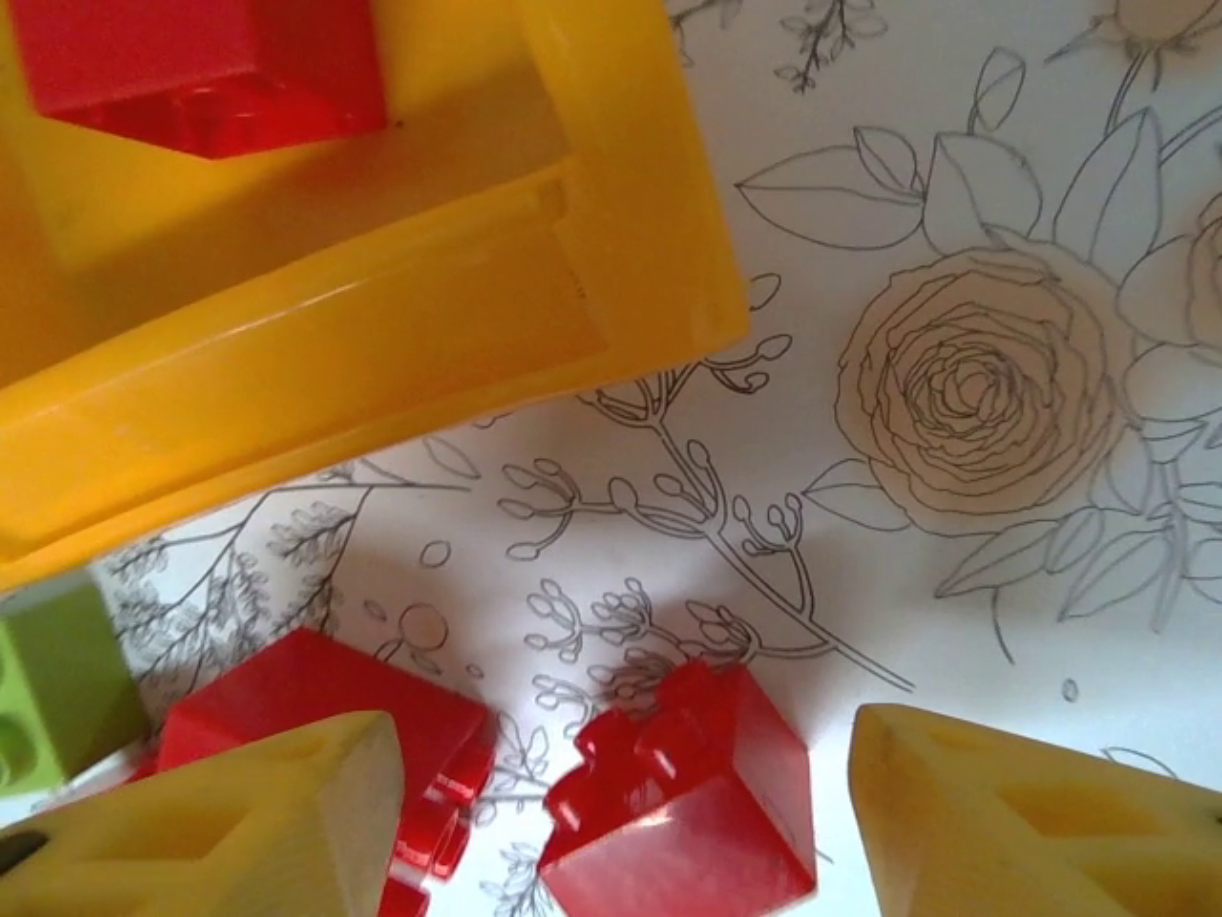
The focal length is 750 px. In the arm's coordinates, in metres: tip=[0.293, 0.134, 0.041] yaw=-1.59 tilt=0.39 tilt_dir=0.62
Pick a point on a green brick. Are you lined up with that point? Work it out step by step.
Green brick: pixel (69, 702)
Where the gripper would land: (642, 706)
Error right in the image ≈ -0.107 m
Error up in the image ≈ -0.012 m
Image right, in the arm's axes = (cos(yaw), sin(yaw)) = (cos(-1.59), sin(-1.59)) = (-0.019, -1.000)
Image up, in the arm's axes = (-sin(yaw), cos(yaw)) = (1.000, -0.019)
Move = error right × image right + error up × image up = -0.107 × (-0.019, -1.000) + (-0.012) × (1.000, -0.019) = (-0.010, 0.107) m
New position = tip + move = (0.293, 0.134) + (-0.010, 0.107) = (0.283, 0.241) m
Length of the move = √((-0.010)² + 0.107²) = 0.107 m
Lined up (within 0.02 m)? 0.107 ≥ 0.02, so no
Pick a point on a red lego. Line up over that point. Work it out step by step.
Red lego: pixel (680, 816)
Where the gripper would land: (642, 706)
Error right in the image ≈ 0.007 m
Error up in the image ≈ -0.009 m
Image right, in the arm's axes = (cos(yaw), sin(yaw)) = (cos(-1.59), sin(-1.59)) = (-0.019, -1.000)
Image up, in the arm's axes = (-sin(yaw), cos(yaw)) = (1.000, -0.019)
Move = error right × image right + error up × image up = 0.007 × (-0.019, -1.000) + (-0.009) × (1.000, -0.019) = (-0.009, -0.007) m
New position = tip + move = (0.293, 0.134) + (-0.009, -0.007) = (0.284, 0.127) m
Length of the move = √((-0.009)² + (-0.007)²) = 0.011 m
Lined up before moving (within 0.02 m)? 0.011 < 0.02, so yes
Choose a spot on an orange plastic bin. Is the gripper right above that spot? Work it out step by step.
Orange plastic bin: pixel (231, 325)
Where the gripper would land: (642, 706)
Error right in the image ≈ -0.039 m
Error up in the image ≈ 0.051 m
Image right, in the arm's axes = (cos(yaw), sin(yaw)) = (cos(-1.59), sin(-1.59)) = (-0.019, -1.000)
Image up, in the arm's axes = (-sin(yaw), cos(yaw)) = (1.000, -0.019)
Move = error right × image right + error up × image up = -0.039 × (-0.019, -1.000) + 0.051 × (1.000, -0.019) = (0.052, 0.038) m
New position = tip + move = (0.293, 0.134) + (0.052, 0.038) = (0.345, 0.172) m
Length of the move = √(0.052² + 0.038²) = 0.064 m
Lined up (within 0.02 m)? 0.064 ≥ 0.02, so no
